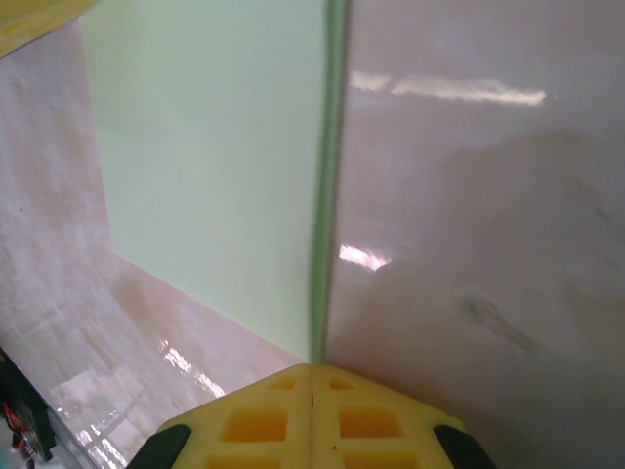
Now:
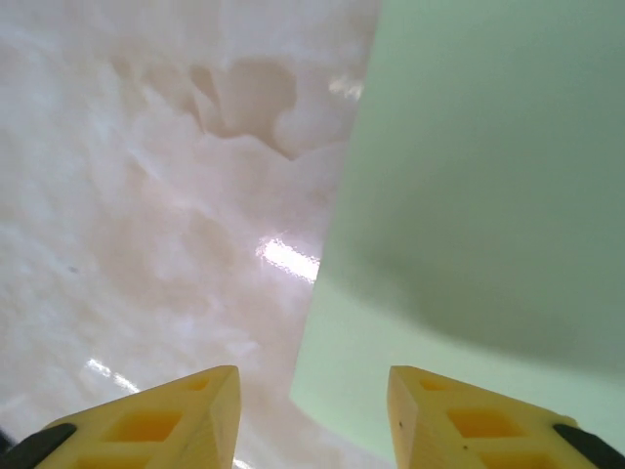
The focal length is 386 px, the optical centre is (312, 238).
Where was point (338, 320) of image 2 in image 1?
[155, 170]
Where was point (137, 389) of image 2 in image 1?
[79, 320]
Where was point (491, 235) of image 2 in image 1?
out of view
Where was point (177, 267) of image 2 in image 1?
[61, 171]
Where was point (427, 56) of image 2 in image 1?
out of view
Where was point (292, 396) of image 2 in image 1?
[157, 285]
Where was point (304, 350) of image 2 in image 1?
[147, 222]
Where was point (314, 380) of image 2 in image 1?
[164, 257]
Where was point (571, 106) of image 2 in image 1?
out of view
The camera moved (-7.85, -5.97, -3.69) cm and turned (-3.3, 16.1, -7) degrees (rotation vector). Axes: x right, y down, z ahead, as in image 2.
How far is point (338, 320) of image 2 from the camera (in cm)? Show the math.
In image 1: (155, 170)
Lens distortion: small
With the camera's turn undone = (155, 170) rotated by (3.3, -16.1, 7) degrees = (18, 103)
Shift in x = 18 − 338 = -320 px
Pixels from centre = 18 − 312 = -294 px
Depth = (focal length × move right − pixels from centre × move ahead) ÷ shift = (386 × (-7.85) − (-294) × (-3.69)) ÷ (-320) = (-3030.1 − 1084.86) ÷ (-320) = -4114.96 ÷ (-320) = 12.9 cm
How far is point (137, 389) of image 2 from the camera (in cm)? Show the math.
In image 1: (79, 320)
Lens distortion: small
With the camera's turn undone = (79, 320) rotated by (3.3, -16.1, 7) degrees = (-111, 271)
Shift in x = -111 − 137 = -248 px
Pixels from centre = -111 − 312 = -423 px
Depth = (focal length × move right − pixels from centre × move ahead) ÷ shift = (386 × (-7.85) − (-423) × (-3.69)) ÷ (-248) = (-3030.1 − 1560.87) ÷ (-248) = -4590.97 ÷ (-248) = 18.5 cm
